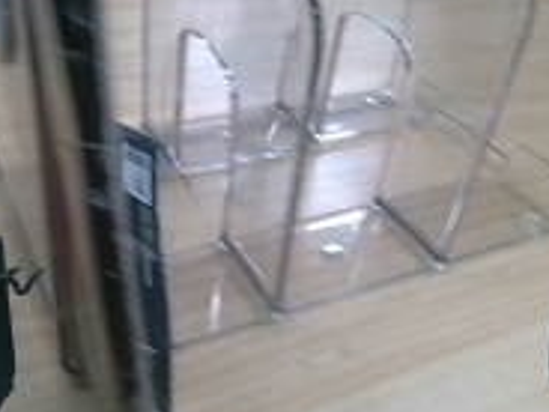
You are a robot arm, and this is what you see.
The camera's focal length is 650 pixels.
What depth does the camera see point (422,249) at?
About 11.4 in
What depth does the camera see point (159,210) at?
About 11.4 in
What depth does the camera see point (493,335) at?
About 10.1 in
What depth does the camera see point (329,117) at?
About 14.8 in
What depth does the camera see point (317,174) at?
About 12.9 in
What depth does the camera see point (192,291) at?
About 10.0 in
